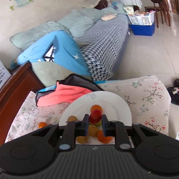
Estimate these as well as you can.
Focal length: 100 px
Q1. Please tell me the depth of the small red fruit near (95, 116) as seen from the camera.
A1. about 13.8 cm

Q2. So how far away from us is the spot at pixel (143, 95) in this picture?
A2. about 25.9 cm

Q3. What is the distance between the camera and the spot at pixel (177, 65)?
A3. about 64.5 cm

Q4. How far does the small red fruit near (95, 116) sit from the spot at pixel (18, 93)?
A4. about 48.0 cm

